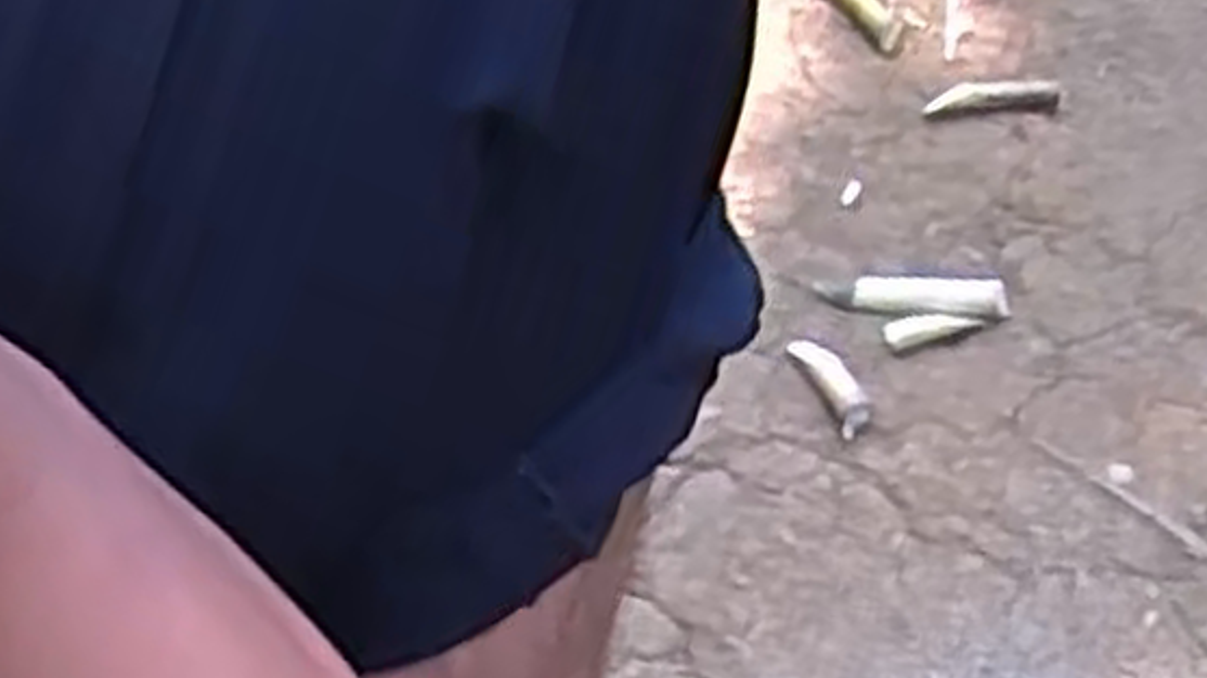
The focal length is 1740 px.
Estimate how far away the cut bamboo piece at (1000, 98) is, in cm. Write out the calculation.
Edge pixels: (923, 106), (1062, 97)
Real span ≈ 6.8 cm
Span in the image = √((1062 − 923)² + (106 − 97)²) = 139 px
Distance = focal length × real span ÷ span in the image = 1740 × 6.8 ÷ 139 = 85.1 cm
